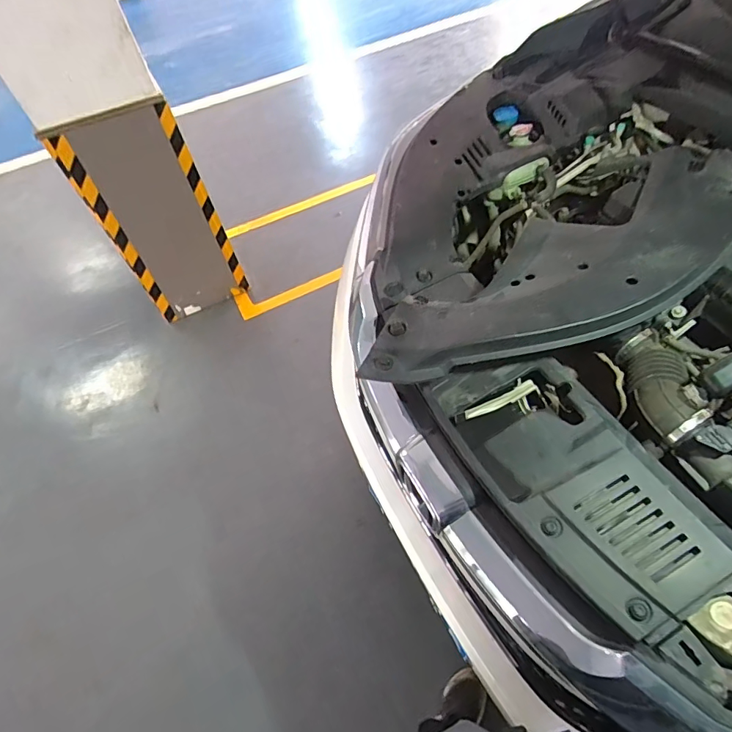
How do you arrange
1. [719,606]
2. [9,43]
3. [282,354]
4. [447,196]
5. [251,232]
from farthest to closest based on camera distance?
[251,232] > [282,354] > [9,43] > [447,196] > [719,606]

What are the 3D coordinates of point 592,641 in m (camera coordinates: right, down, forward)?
(0.276, 0.335, 0.529)

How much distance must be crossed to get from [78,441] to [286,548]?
3.310ft

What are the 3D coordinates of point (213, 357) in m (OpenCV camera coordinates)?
(-0.655, -0.032, 2.036)

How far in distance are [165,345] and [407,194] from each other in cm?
150.6

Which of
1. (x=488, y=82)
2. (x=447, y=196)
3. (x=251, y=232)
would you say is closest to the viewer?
(x=447, y=196)

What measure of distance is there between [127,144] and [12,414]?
1.192m

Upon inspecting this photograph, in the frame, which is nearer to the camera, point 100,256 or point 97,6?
point 97,6

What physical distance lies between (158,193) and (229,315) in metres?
0.572

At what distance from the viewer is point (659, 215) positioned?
2.529ft

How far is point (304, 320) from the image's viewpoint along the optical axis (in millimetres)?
1977

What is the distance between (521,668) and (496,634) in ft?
0.197

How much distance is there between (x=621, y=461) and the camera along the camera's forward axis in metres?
0.617

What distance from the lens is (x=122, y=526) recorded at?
168.3cm

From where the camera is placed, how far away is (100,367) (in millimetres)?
2060

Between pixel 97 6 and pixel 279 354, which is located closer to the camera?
pixel 97 6

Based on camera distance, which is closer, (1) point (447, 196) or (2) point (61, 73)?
(1) point (447, 196)

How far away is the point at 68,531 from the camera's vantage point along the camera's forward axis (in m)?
1.673

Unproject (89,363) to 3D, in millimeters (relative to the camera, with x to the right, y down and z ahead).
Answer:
(-1211, -6, 2093)

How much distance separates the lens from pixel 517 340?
73.4cm

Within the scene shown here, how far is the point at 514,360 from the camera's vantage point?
74.0cm

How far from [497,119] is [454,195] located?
9.81 inches

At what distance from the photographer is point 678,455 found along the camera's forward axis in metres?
0.637
